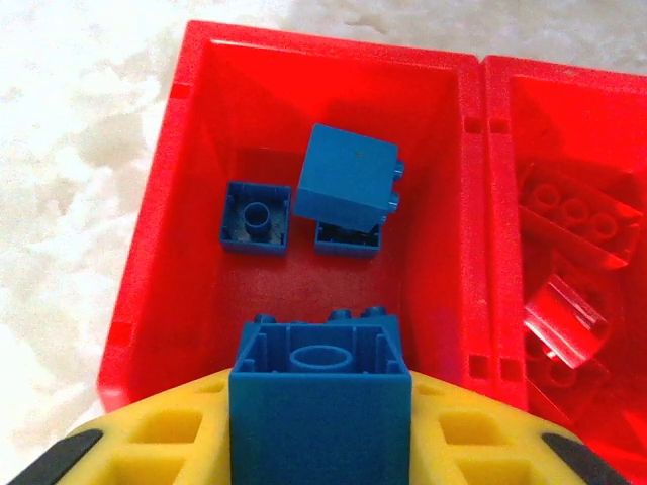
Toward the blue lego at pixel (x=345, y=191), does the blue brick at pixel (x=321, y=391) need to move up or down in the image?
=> up
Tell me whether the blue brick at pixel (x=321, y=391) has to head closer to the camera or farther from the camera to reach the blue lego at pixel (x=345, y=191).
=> farther
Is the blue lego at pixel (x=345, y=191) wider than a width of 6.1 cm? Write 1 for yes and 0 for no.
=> 0
